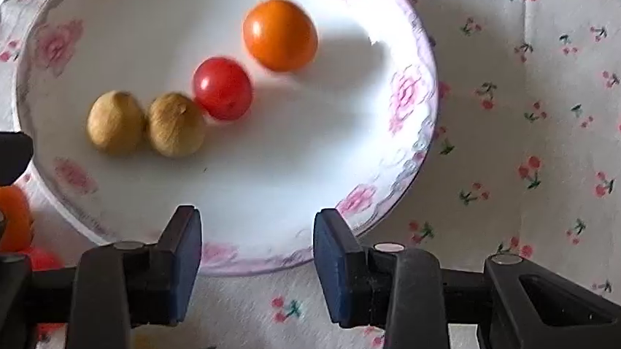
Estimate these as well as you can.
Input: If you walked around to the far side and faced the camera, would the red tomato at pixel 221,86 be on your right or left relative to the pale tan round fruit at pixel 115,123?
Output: left
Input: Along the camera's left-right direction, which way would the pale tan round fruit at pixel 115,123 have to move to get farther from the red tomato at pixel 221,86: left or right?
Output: left
